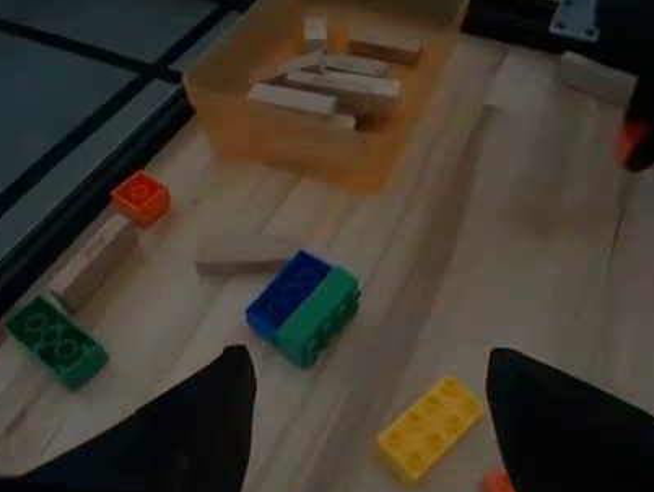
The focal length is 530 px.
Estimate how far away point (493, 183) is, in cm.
45.2
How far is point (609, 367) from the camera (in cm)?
35.2
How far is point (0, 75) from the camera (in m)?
1.93
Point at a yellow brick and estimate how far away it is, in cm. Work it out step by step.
Location: (444, 412)
Edges: (390, 465), (468, 392)
Size in pixels = sqrt((468 - 390)**2 + (465 - 392)**2) = 107 px
Physical size ~ 6.6 cm
Distance = focal length * physical size / size in pixels = 530 * 6.6 / 107 = 32.7 cm
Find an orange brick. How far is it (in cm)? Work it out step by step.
Location: (140, 196)
Edges: (121, 185), (162, 213)
Size in pixels = sqrt((162 - 121)**2 + (213 - 185)**2) = 50 px
Physical size ~ 4.0 cm
Distance = focal length * physical size / size in pixels = 530 * 4.0 / 50 = 42.4 cm
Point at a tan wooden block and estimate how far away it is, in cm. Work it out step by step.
Location: (93, 264)
Edges: (60, 300), (130, 223)
Size in pixels = sqrt((130 - 60)**2 + (300 - 223)**2) = 104 px
Physical size ~ 7.5 cm
Distance = focal length * physical size / size in pixels = 530 * 7.5 / 104 = 38.2 cm
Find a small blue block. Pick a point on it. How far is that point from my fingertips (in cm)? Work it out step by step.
Where the fingertips would meet: at (379, 376), depth ~ 11.0 cm
Small blue block: at (306, 269), depth ~ 36.6 cm
Forward = object depth - fingertip depth = 36.6 - 11.0 = 25.6 cm
Right of the fingertips ~ -2.7 cm
Down from the fingertips ~ -2.9 cm
Distance = sqrt(forward**2 + right**2 + down**2) = sqrt(25.6**2 + (-2.7)**2 + (-2.9)**2) = 25.9 cm
